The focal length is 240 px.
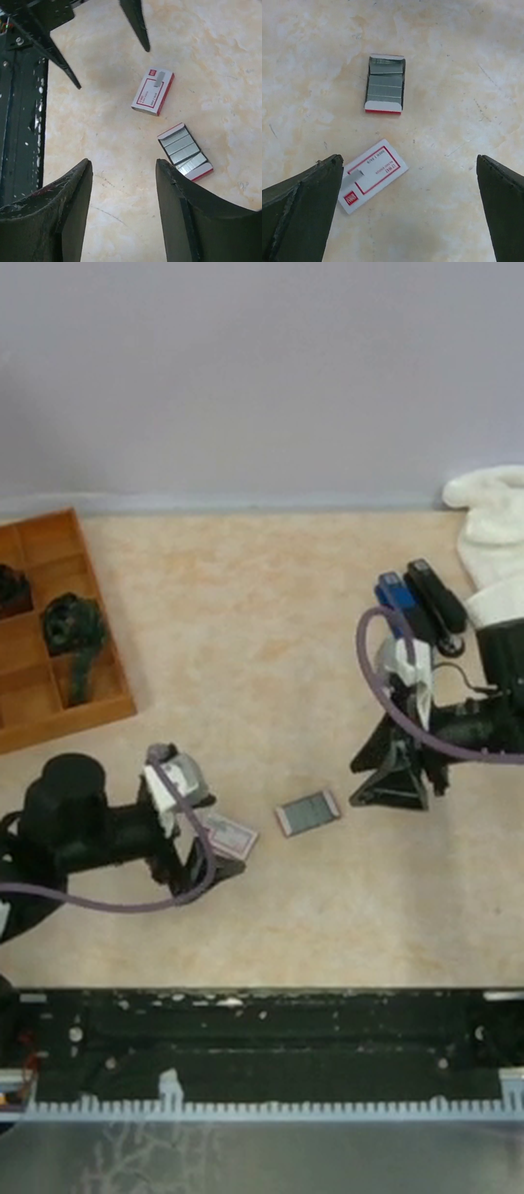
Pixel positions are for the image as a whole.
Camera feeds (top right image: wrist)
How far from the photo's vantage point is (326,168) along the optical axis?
0.406 ft

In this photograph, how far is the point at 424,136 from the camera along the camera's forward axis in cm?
24.7

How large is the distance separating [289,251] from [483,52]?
11.25 inches

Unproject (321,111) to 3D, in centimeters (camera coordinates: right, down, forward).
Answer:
(-7.6, -2.1, 25.6)

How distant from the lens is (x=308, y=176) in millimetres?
108

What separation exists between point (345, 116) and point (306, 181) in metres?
0.157

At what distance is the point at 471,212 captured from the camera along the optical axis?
0.222 metres

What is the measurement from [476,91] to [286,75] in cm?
21.5

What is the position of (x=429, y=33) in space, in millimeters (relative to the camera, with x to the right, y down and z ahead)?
(46, -123, 294)

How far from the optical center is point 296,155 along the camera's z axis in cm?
23.9

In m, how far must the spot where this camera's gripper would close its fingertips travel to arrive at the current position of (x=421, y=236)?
0.102

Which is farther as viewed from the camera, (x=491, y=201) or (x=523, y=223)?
(x=491, y=201)

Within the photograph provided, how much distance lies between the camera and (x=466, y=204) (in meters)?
0.224

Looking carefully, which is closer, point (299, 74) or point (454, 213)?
point (454, 213)

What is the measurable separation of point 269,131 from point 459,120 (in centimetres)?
19.8

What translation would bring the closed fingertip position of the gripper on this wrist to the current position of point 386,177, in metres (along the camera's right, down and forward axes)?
(-0.016, 0.026, 0.080)

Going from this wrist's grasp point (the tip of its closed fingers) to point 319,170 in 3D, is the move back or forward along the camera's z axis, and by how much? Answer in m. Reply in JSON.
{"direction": "back", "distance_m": 0.032}

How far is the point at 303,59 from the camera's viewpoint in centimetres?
27.7

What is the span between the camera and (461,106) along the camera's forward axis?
0.851ft

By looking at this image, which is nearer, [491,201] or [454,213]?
[491,201]

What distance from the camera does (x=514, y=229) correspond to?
93mm

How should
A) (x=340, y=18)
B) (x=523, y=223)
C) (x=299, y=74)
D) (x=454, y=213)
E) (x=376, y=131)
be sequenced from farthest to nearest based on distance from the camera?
(x=340, y=18), (x=299, y=74), (x=376, y=131), (x=454, y=213), (x=523, y=223)

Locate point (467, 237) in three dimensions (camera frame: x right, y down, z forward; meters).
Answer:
(0.069, 0.099, 0.214)

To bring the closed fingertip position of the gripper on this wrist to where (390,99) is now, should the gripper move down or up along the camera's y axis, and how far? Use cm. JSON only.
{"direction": "up", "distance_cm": 5.3}

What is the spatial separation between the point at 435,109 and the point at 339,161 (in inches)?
5.61

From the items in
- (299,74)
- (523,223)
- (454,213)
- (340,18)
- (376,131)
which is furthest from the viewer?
(340,18)

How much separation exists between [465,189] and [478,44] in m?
0.182
